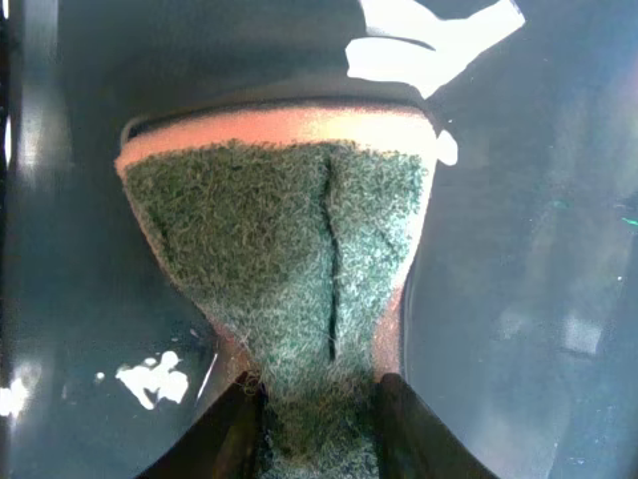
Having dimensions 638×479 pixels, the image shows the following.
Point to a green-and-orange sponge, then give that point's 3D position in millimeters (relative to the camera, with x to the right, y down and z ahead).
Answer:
[279, 226], at (-6, -2, 70)

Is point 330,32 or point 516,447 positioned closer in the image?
point 330,32

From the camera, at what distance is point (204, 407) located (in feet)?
0.35

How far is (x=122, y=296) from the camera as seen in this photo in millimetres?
98

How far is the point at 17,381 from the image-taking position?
0.333ft

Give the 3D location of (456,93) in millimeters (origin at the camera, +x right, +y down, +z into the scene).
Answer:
(29, -31, 91)

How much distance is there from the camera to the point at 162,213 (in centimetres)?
7.0

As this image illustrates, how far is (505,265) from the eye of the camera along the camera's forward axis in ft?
0.34

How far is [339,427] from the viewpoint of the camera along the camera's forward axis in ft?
0.27

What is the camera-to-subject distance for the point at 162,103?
8.7 cm

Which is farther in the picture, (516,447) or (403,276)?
(516,447)

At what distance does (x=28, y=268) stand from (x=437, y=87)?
0.10 m

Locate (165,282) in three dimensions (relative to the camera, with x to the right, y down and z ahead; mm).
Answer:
(-35, 10, 98)

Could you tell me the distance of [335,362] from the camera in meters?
0.08

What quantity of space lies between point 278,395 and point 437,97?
6.8cm

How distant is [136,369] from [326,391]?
0.167 ft

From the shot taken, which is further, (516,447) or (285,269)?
(516,447)

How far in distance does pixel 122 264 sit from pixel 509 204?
0.09m

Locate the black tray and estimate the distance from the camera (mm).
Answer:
[558, 268], 104 mm
